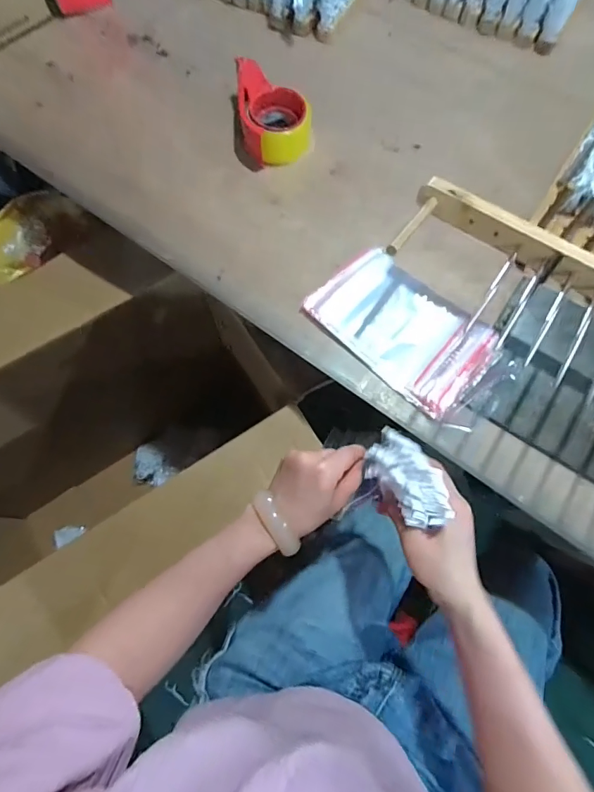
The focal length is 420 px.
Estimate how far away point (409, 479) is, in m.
0.36
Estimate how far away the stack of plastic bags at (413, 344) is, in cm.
51.9
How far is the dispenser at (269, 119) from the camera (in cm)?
62.7
